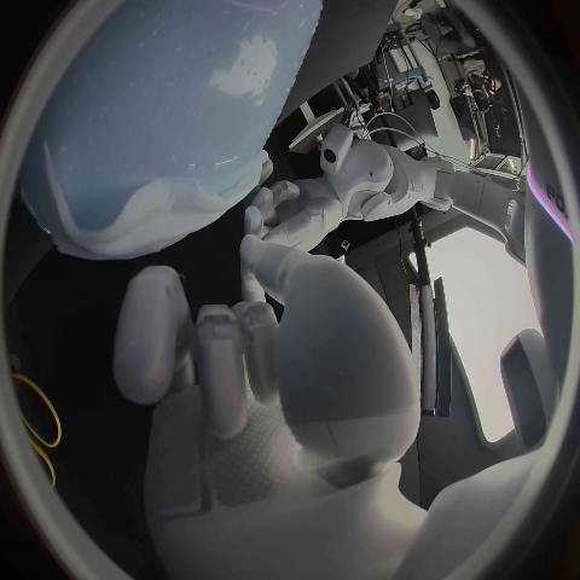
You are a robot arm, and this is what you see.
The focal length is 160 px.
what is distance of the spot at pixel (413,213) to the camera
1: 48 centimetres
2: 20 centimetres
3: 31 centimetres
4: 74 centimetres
1
